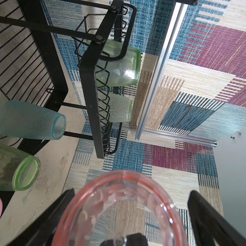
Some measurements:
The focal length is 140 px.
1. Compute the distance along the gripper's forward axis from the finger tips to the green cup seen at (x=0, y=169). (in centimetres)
12.5 cm
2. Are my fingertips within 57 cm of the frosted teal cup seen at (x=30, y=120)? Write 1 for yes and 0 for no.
1
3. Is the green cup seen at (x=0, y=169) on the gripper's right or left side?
Left
